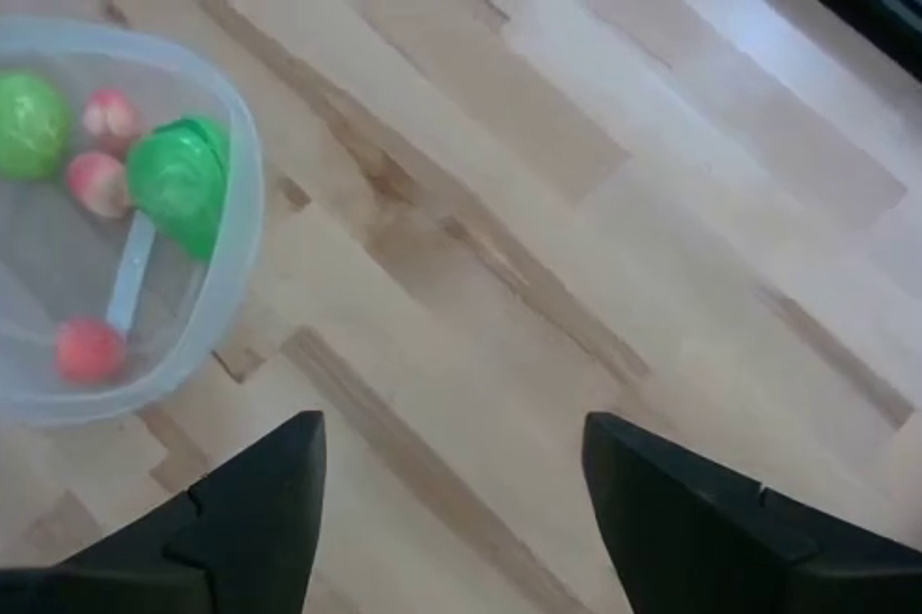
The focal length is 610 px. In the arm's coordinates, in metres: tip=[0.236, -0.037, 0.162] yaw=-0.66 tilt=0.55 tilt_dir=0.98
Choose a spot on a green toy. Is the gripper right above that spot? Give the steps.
Green toy: at (8, 114)
Spot straight below the gripper: (451, 450)
Error right in the picture ≈ -0.194 m
Error up in the picture ≈ 0.143 m
Picture right, in the arm's axes = (cos(yaw), sin(yaw)) = (cos(-0.66), sin(-0.66)) = (0.790, -0.613)
Picture up, in the arm's axes = (-sin(yaw), cos(yaw)) = (0.613, 0.790)
Move = error right * picture right + error up * picture up = -0.194 * (0.790, -0.613) + 0.143 * (0.613, 0.790) = (-0.066, 0.232) m
New position = tip + move = (0.236, -0.037) + (-0.066, 0.232) = (0.170, 0.195) m
Distance to move = sqrt((-0.066)^2 + 0.232^2) = 0.241 m
Lined up (within 0.02 m)? 0.241 >= 0.02, so no
